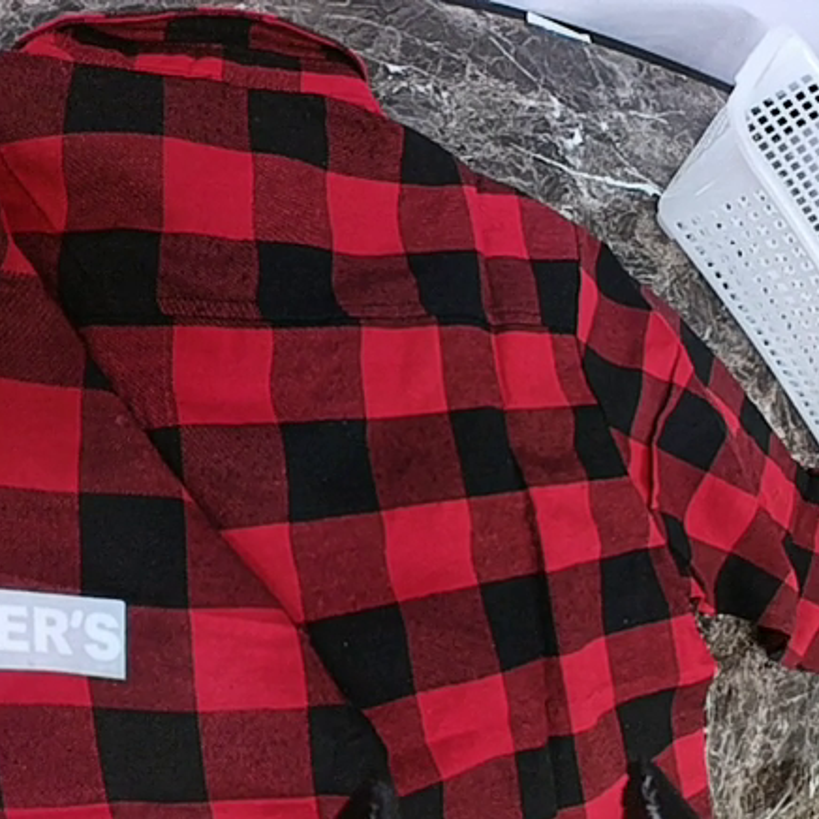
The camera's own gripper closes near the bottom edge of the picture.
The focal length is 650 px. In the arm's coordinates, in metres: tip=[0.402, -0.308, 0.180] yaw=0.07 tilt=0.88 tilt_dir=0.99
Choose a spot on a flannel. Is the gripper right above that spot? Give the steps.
Flannel: at (275, 380)
Spot straight below the gripper: (275, 692)
Error right in the image ≈ -0.001 m
Error up in the image ≈ 0.115 m
Image right, in the arm's axes = (cos(yaw), sin(yaw)) = (cos(0.07), sin(0.07)) = (0.998, 0.070)
Image up, in the arm's axes = (-sin(yaw), cos(yaw)) = (-0.070, 0.998)
Move = error right × image right + error up × image up = -0.001 × (0.998, 0.070) + 0.115 × (-0.070, 0.998) = (-0.009, 0.115) m
New position = tip + move = (0.402, -0.308) + (-0.009, 0.115) = (0.393, -0.193) m
Distance to move = √((-0.009)² + 0.115²) = 0.115 m
Lined up (within 0.02 m)? 0.115 ≥ 0.02, so no
